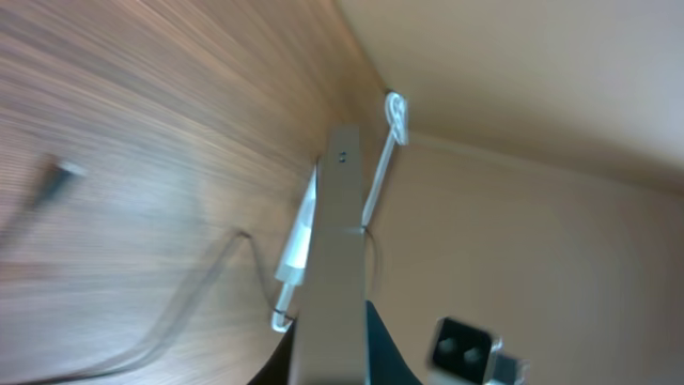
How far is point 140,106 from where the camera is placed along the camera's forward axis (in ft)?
0.932

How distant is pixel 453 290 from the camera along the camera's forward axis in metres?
0.850

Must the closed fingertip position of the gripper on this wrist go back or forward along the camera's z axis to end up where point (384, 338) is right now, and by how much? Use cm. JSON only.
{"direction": "back", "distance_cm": 2.5}

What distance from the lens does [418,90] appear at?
0.691m

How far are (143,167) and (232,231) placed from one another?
6.07 inches

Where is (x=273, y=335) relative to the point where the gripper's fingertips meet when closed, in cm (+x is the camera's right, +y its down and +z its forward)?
(-12.4, 22.0, 52.3)

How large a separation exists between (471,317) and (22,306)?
2.677 feet

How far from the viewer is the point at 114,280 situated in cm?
30.9

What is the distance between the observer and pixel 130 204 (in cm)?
30.2

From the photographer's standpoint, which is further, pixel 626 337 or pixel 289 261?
pixel 626 337

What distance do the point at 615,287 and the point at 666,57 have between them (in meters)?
0.540

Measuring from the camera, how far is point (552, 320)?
0.767m

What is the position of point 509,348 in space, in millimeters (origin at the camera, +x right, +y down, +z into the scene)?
(380, 354, 786)

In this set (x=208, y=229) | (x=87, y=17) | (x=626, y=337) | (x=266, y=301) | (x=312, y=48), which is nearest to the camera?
(x=87, y=17)

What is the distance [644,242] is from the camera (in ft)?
2.434

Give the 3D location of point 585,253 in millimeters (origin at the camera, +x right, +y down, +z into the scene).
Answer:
(545, 136, 772)

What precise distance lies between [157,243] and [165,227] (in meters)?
0.017

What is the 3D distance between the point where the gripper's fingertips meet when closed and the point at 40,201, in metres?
0.258

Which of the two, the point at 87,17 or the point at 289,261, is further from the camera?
the point at 289,261

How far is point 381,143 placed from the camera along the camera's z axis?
81.0 centimetres

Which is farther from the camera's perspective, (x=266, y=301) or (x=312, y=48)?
(x=266, y=301)

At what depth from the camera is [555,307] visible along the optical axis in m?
0.769

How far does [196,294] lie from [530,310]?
2.377 feet

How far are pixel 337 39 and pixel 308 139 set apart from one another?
6.10 inches

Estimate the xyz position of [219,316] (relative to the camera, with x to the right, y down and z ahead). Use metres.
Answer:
(-0.165, 0.164, 0.461)

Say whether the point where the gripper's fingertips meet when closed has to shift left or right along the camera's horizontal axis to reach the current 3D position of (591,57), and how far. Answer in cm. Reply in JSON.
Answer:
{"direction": "right", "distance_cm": 31.6}

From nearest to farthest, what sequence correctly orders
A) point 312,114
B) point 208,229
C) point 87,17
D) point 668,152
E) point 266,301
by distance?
point 87,17, point 208,229, point 312,114, point 266,301, point 668,152
